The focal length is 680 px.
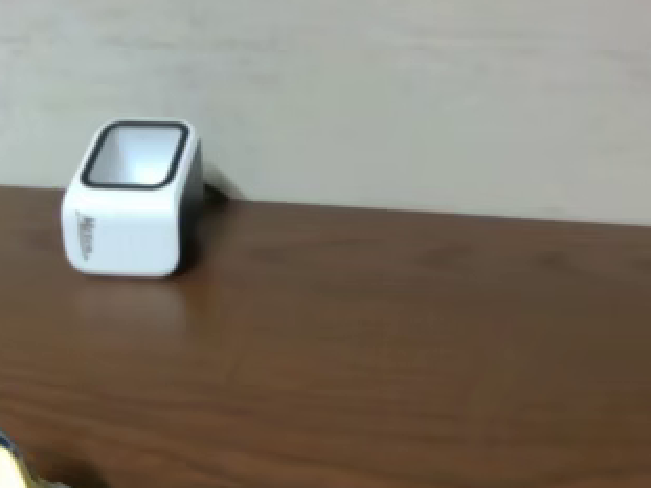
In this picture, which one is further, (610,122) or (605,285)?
(610,122)

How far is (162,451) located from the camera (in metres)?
0.333

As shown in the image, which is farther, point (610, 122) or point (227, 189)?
point (227, 189)

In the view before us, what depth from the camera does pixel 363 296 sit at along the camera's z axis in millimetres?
467

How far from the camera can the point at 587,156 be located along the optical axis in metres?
0.551

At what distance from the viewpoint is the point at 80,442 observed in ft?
1.112

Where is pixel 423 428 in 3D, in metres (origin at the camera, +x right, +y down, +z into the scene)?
(0.051, 0.096, 0.347)

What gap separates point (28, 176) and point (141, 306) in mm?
276

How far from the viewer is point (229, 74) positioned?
0.576 meters

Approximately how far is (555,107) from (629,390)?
0.823 ft

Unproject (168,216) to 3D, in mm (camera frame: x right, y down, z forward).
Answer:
(-108, -18, 469)

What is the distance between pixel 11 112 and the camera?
62.7 cm

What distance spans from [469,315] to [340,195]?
0.201m

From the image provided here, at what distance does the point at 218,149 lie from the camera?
1.989ft

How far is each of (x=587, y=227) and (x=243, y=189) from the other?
296 millimetres

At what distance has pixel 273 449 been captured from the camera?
0.334 m

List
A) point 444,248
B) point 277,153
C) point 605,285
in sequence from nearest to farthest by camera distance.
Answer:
1. point 605,285
2. point 444,248
3. point 277,153

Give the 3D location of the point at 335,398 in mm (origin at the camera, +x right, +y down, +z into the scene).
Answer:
(6, 85, 369)

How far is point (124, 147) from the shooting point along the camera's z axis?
0.517 meters

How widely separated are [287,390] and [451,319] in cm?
12.6

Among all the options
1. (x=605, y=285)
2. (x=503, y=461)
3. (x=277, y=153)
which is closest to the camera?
(x=503, y=461)

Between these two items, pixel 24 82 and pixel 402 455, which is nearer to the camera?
pixel 402 455

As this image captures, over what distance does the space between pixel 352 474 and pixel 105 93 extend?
426 mm
